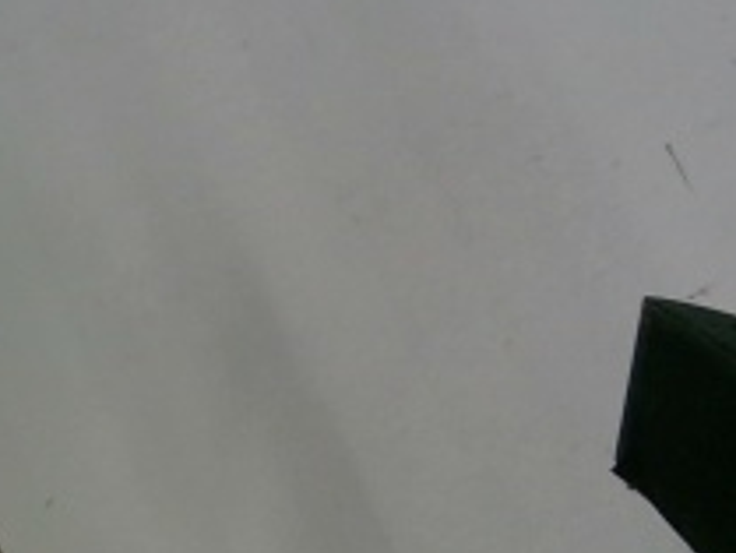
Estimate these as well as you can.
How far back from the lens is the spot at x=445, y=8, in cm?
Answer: Looks like 25.0 cm.
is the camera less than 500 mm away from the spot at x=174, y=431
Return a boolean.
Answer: true
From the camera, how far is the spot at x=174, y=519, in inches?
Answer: Somewhere near 8.7 in.
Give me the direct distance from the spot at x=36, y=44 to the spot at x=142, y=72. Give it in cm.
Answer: approx 3.6 cm
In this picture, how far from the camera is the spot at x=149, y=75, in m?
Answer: I'd say 0.235 m.
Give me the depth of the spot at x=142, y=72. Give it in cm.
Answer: It's roughly 23.5 cm from the lens.
